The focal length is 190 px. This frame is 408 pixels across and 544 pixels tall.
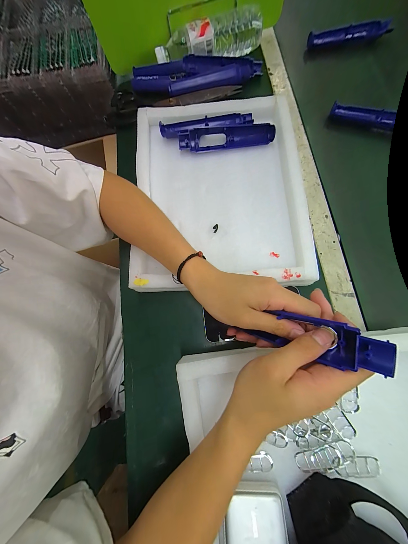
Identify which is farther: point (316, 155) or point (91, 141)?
point (91, 141)

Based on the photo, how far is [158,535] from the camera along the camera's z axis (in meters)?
0.189

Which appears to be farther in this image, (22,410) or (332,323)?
(22,410)

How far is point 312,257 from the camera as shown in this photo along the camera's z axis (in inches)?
11.05

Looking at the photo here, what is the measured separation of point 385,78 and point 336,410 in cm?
76.2

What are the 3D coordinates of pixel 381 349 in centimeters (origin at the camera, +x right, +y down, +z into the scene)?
(13.7, 6.0, 14.7)

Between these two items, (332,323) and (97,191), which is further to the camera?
(97,191)

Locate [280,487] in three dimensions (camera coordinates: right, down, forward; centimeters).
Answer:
(9.7, 27.4, 24.0)

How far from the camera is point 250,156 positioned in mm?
349

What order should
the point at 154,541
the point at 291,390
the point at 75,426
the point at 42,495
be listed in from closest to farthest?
the point at 291,390 → the point at 154,541 → the point at 42,495 → the point at 75,426

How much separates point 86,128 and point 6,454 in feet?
3.086

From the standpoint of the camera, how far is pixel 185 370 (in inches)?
9.97

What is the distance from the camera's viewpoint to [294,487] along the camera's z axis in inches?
9.31

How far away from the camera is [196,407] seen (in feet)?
0.834

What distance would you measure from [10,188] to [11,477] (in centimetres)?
29.0

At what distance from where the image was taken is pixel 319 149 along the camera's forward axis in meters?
0.438

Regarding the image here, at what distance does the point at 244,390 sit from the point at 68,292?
0.286 metres

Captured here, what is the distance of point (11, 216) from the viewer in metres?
0.214

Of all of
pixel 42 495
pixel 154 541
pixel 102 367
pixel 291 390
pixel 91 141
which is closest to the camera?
pixel 291 390

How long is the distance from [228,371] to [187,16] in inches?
27.19

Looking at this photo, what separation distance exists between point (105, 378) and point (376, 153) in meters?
0.764

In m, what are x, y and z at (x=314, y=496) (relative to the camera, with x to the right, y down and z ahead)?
(0.127, 0.258, 0.217)

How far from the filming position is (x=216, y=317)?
221 millimetres
